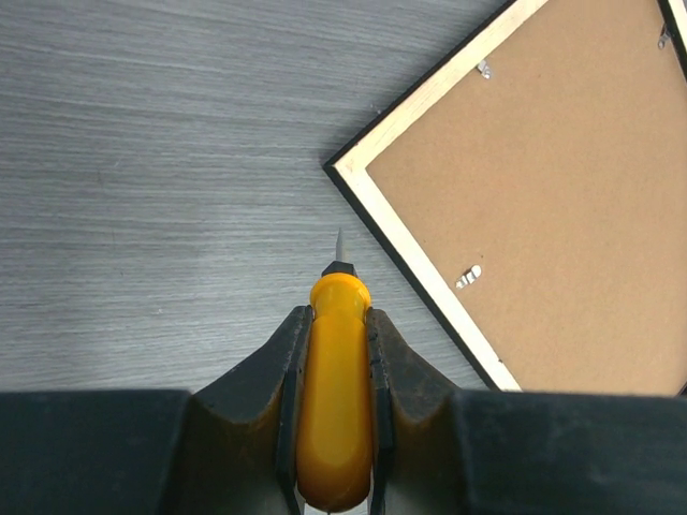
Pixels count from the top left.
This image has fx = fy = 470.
What's the z-distance of point [147, 53] from the camera (inches)? Just the number. 9.8
Roughly how far is point [319, 405] from point [147, 53] in the actual scene (inches)? Just the number. 9.1
Guess how far point [229, 288] is from the lens. Give it in inches. Just the number. 11.2
Of the two, point [319, 405] and point [346, 274], which is closest to the camera? point [319, 405]
What's the camera depth reading for point [260, 185] (inches)? Just the number. 11.2
Say how far point [260, 185] is from point [346, 274]. Give it in inches. Just the number. 6.2
what depth is point [643, 84] at
Give it in inches. Just the number. 15.7
What distance separates point [323, 25] from the camera (inches)? Just the number. 11.3
